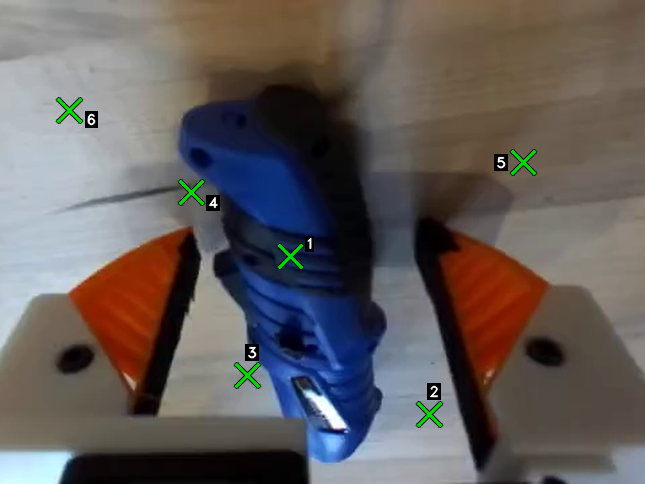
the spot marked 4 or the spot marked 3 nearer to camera spot marked 4
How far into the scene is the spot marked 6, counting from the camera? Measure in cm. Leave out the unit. 14.7
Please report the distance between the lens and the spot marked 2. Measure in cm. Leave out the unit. 28.6
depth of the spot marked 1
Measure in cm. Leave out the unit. 16.6
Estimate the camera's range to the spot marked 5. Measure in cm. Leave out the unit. 16.1
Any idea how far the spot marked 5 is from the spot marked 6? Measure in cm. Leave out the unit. 14.4
